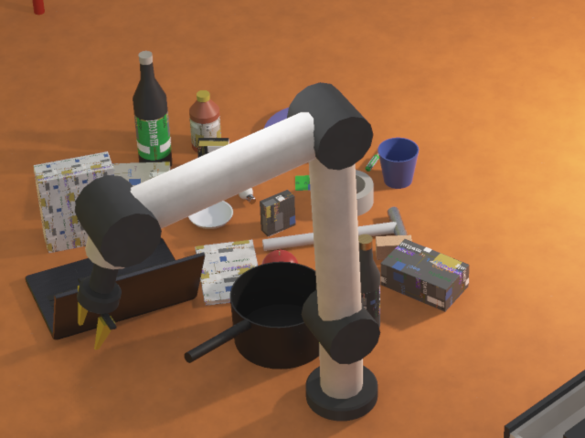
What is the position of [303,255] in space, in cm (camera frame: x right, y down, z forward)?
(2.4, 7.9, 387.2)

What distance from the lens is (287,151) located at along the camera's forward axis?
3044 mm

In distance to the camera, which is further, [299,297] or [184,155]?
[184,155]

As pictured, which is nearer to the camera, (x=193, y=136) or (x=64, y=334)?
(x=64, y=334)

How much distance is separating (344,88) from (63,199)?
2.798 ft

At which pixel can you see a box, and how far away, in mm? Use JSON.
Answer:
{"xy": [63, 194], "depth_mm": 3817}

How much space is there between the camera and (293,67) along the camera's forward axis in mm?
4430

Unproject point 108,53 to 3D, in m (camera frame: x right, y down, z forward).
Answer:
(-0.459, -0.413, 4.501)

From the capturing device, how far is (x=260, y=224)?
3.96 m

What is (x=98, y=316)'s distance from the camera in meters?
3.66

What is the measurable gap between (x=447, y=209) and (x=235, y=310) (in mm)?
646

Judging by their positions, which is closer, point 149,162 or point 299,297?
point 299,297

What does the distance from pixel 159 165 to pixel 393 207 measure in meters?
0.55

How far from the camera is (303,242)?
12.735 feet

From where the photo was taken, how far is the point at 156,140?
4.05 meters

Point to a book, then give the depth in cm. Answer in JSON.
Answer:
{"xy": [224, 268], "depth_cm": 382.9}

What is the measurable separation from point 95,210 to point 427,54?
1.69 m

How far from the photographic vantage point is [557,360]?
11.804 ft

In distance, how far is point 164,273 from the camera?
360.3cm
